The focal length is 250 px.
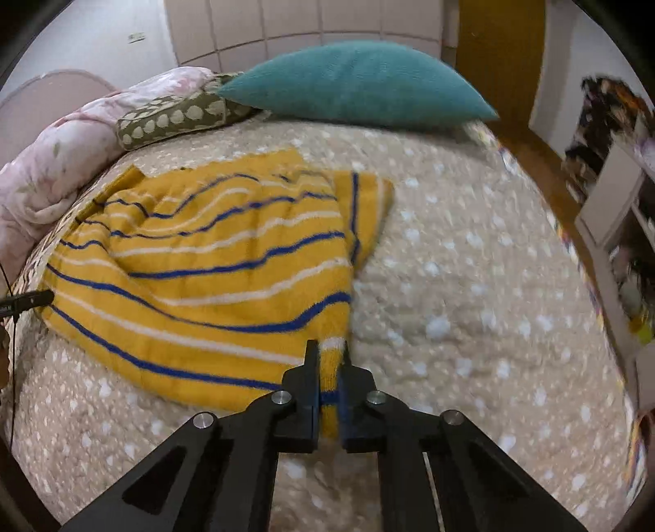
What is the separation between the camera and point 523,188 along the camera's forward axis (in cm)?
23.0

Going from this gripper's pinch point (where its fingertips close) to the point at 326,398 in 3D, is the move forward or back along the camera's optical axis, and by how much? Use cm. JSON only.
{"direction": "back", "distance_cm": 3.2}

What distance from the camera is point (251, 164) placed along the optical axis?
0.23 metres

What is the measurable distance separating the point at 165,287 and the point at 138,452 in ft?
0.40

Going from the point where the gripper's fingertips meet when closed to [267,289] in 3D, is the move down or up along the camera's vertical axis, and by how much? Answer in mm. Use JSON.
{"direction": "up", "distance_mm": 32}

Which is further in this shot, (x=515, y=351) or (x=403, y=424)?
(x=515, y=351)

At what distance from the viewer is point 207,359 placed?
123mm

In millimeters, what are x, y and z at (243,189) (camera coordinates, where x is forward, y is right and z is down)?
(173, -59, -69)

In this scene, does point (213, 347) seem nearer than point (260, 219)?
Yes

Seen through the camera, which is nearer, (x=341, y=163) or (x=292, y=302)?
(x=292, y=302)

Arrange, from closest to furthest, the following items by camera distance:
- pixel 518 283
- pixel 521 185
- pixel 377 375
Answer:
pixel 377 375 → pixel 518 283 → pixel 521 185

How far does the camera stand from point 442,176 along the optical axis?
0.24 m

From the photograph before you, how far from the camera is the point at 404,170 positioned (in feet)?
0.83

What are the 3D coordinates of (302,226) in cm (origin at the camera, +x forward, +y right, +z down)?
(15.0, -1.3, -3.4)

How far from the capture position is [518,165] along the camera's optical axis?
0.966ft

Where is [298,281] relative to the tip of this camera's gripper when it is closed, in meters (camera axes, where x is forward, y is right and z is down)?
(0.005, -0.014, -0.037)

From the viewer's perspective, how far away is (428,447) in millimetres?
61

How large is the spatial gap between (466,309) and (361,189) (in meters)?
0.13

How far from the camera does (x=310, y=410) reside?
73 mm

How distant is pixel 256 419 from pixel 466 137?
0.46 m

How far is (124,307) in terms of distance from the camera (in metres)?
0.13

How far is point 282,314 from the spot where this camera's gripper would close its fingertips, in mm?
30

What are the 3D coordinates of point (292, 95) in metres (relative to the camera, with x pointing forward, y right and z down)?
(0.300, -0.047, -0.280)

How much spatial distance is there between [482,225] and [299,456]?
235mm

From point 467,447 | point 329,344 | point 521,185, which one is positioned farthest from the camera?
point 521,185

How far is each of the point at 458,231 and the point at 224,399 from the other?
0.712 ft

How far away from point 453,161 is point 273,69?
0.983ft
